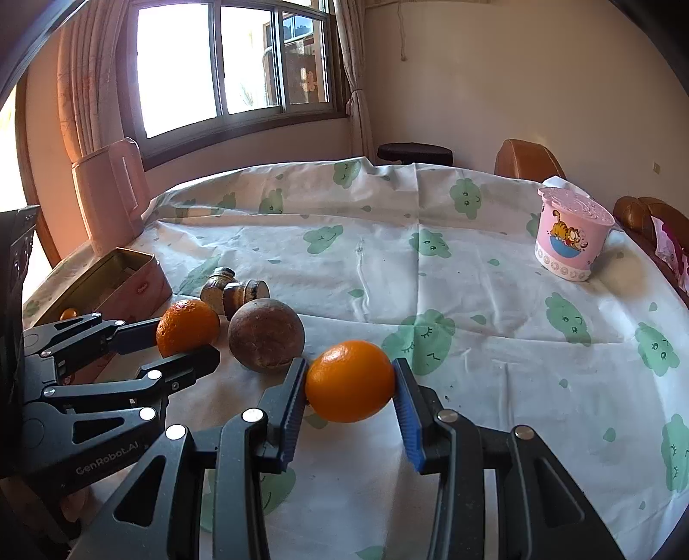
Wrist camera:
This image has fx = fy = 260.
depth to the round brown fruit seen at <266, 331> (centimeters)	14.5
the round orange seen at <350, 381> width estimate (centimeters)	3.7
3D distance between the round orange seen at <350, 381> and the round brown fruit seen at <266, 331> (centimeters)	6.8
the round orange seen at <350, 381> range from camera (centimeters)	9.7
